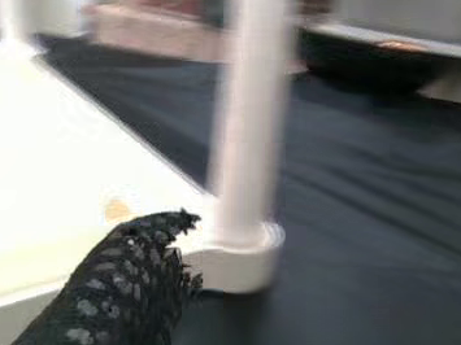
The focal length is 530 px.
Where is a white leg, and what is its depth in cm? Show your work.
Pixel: (252, 94)
Opposite edges: (224, 66), (287, 75)
Span in pixels = sqrt((287 - 224)**2 + (75 - 66)**2) = 64 px
True span ~ 3.7 cm
Depth = focal length * true span / span in pixels = 530 * 3.7 / 64 = 30.6 cm
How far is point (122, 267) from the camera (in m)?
0.075
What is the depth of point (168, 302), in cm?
8.5
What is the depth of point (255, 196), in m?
0.338
